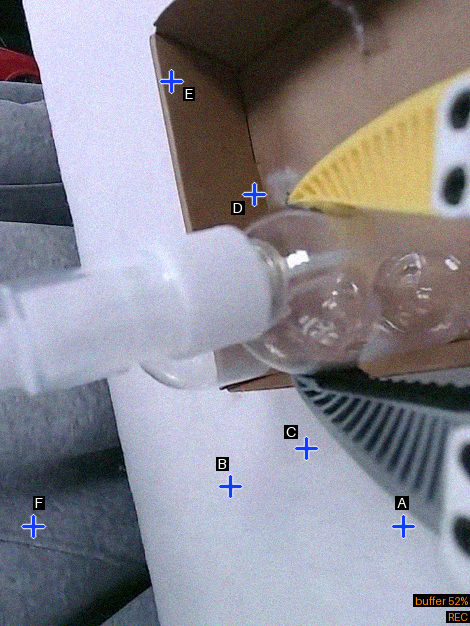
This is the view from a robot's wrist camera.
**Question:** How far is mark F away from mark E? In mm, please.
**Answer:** 275 mm

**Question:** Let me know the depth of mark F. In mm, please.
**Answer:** 285 mm

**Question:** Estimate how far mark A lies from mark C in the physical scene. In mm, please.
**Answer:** 51 mm

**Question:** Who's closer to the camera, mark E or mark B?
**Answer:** mark E

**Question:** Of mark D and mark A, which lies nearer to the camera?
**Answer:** mark A

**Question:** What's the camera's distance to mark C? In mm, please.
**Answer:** 212 mm

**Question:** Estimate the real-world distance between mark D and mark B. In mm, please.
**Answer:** 160 mm

